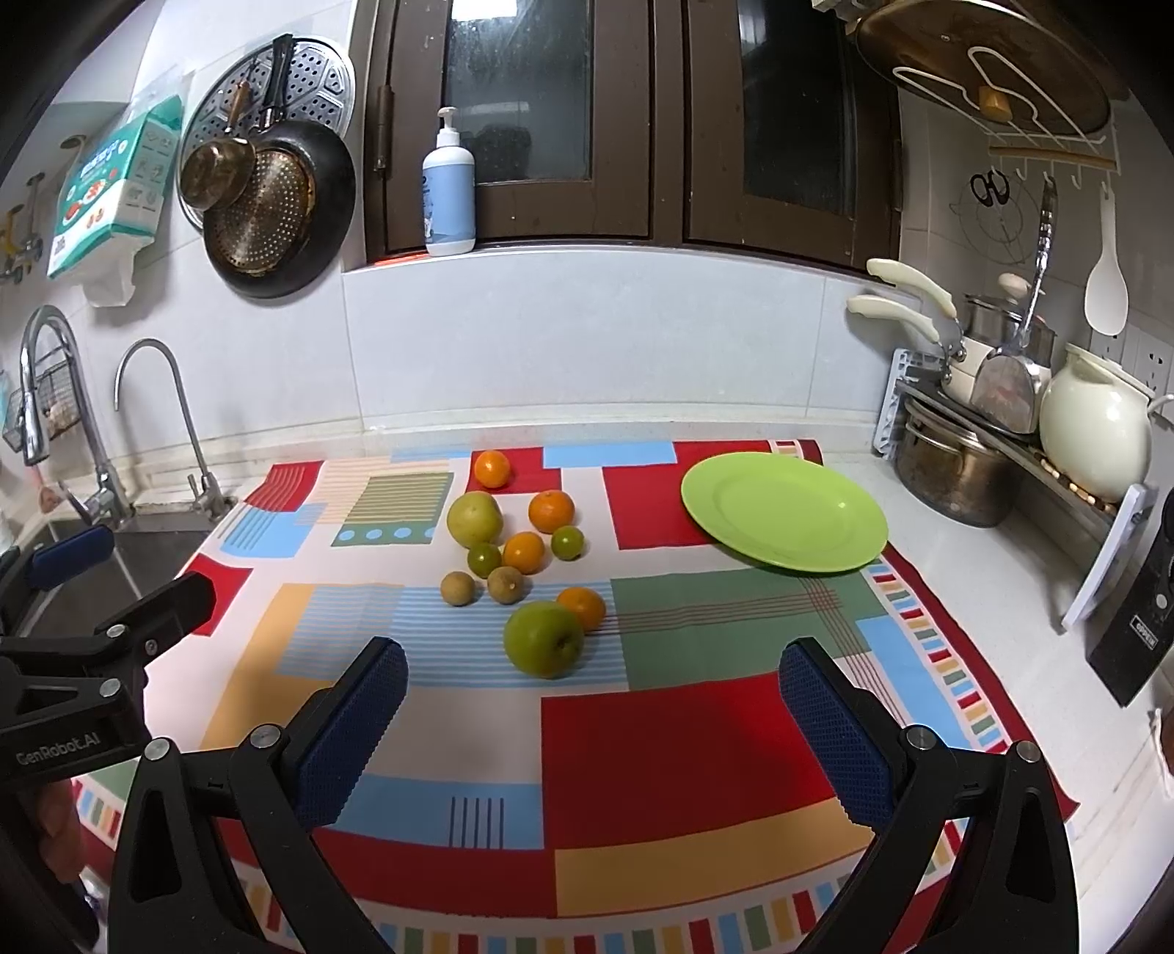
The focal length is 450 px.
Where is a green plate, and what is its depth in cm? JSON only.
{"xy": [784, 511], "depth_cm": 44.0}
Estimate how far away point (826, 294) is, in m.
0.48
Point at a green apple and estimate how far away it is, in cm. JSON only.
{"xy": [544, 634], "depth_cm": 25.7}
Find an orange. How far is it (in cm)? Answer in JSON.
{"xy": [552, 508], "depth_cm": 40.0}
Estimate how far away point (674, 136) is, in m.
0.42
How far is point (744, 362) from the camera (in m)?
0.53
